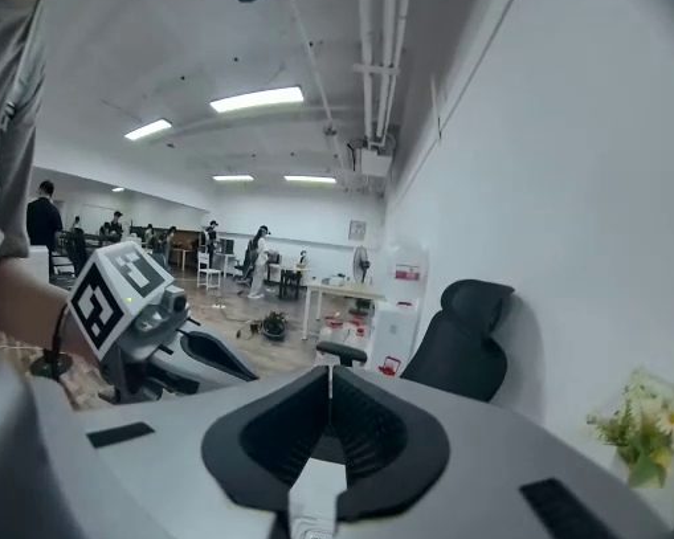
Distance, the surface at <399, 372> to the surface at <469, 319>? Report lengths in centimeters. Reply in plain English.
Straight-line distance, the surface at <399, 372> to the surface at <469, 319>: 90.2 centimeters.
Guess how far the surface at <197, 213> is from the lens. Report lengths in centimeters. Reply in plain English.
The surface at <197, 213> has a depth from the camera of 555.8 centimeters.
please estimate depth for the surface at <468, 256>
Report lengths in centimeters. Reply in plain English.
Measured from the camera, the surface at <468, 256> is 80.5 centimeters away.
